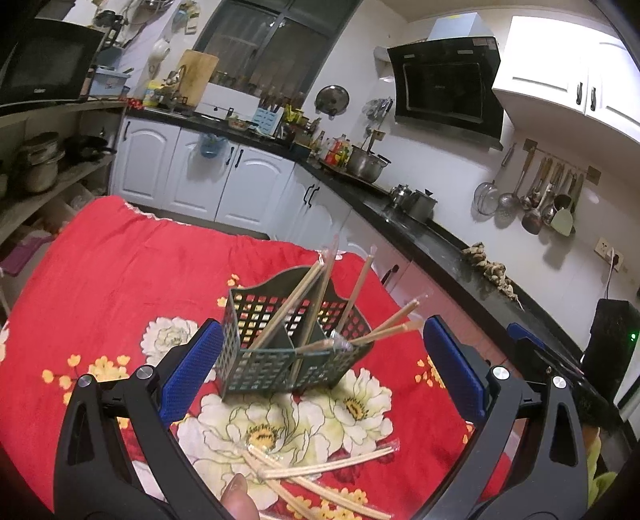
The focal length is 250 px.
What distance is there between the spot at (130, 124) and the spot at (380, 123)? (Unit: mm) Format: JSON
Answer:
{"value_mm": 1884}
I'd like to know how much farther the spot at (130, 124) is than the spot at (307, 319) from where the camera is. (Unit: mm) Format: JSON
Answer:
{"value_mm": 741}
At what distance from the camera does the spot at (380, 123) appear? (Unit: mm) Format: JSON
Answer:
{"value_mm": 1807}
